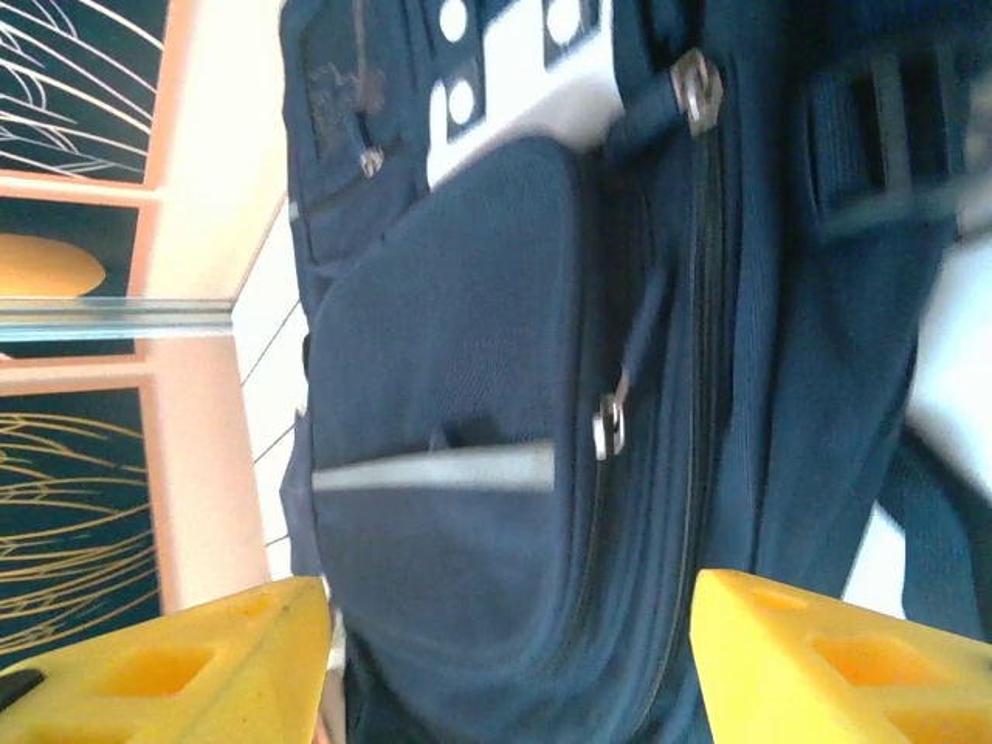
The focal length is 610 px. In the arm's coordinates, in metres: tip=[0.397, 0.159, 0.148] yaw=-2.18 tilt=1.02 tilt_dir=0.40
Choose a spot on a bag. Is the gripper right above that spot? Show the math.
Bag: at (538, 592)
Spot straight below the gripper: (889, 495)
Offset right in the picture ≈ -0.052 m
Offset up in the picture ≈ -0.023 m
Picture right, in the arm's axes = (cos(yaw), sin(yaw)) = (cos(-2.18), sin(-2.18)) = (-0.572, -0.820)
Picture up, in the arm's axes = (-sin(yaw), cos(yaw)) = (0.820, -0.572)
Move = offset right · picture right + offset up · picture up = -0.052 · (-0.572, -0.820) + (-0.023) · (0.820, -0.572) = (0.011, 0.056) m
New position = tip + move = (0.397, 0.159) + (0.011, 0.056) = (0.408, 0.215) m
Distance to move = √(0.011² + 0.056²) = 0.057 m
Lined up (within 0.02 m)? 0.057 ≥ 0.02, so no
